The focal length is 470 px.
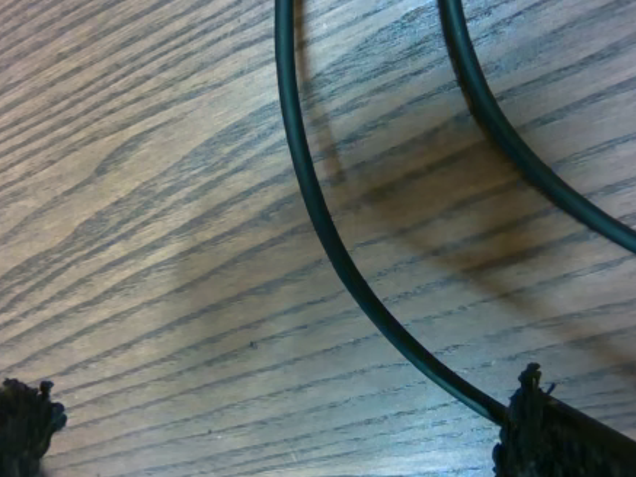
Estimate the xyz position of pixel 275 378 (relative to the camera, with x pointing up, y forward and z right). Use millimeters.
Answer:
(-46, 153, -14)

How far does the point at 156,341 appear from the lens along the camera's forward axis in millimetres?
158

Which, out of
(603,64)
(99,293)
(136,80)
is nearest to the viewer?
(603,64)

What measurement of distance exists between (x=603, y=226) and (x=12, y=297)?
191 mm

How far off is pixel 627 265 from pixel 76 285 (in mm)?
166

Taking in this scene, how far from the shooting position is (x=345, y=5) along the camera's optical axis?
4.77 inches

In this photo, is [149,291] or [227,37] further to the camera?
[149,291]

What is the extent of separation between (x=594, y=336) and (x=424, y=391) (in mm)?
48

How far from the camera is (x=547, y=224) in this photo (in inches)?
4.93

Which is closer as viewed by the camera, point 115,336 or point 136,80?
point 136,80

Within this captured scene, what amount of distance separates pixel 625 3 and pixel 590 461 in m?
0.098

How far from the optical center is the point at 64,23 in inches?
5.40

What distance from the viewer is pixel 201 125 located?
0.137m

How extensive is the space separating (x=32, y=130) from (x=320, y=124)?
97 mm

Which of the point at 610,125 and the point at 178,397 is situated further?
the point at 178,397

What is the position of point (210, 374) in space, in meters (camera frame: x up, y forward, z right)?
(-0.046, 0.157, -0.037)

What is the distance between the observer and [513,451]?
0.097 m

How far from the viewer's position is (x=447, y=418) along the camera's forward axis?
0.472ft

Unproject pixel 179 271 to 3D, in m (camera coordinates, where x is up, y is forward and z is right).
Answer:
(-0.011, 0.150, -0.045)

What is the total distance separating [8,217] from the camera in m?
0.158

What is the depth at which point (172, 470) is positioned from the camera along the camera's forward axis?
171 millimetres

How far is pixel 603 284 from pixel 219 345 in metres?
0.111

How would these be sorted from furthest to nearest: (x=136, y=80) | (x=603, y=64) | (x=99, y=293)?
(x=99, y=293), (x=136, y=80), (x=603, y=64)
